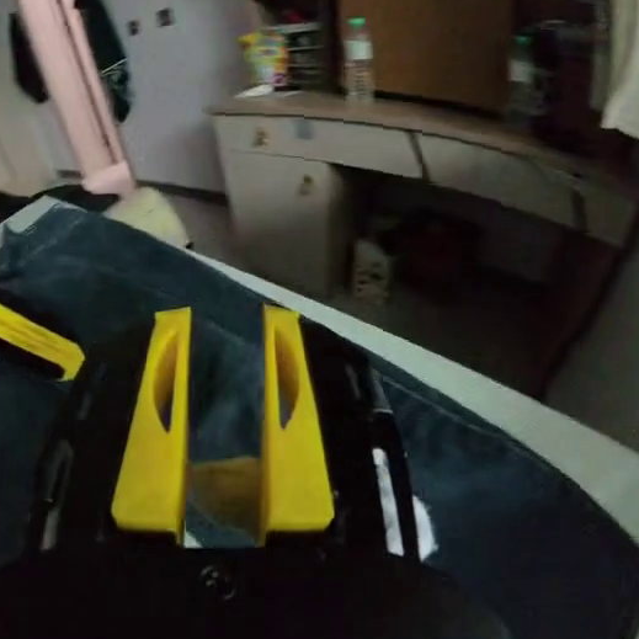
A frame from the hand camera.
Out of the spot at pixel x=174, y=19 and the spot at pixel x=352, y=89, closest to the camera is the spot at pixel x=352, y=89.
The 3D distance between the spot at pixel x=131, y=117 and the spot at pixel x=223, y=57 comes to 0.98 m.
Looking through the camera, the spot at pixel x=485, y=438 is about 0.26 m away.
The Euclidean distance from the spot at pixel x=526, y=175 to the spot at pixel x=352, y=89 measures 0.53 m.
From the lens, the spot at pixel x=526, y=175 is about 0.74 m away.
In camera coordinates, the spot at pixel x=223, y=57 has a depth of 1.38 m.
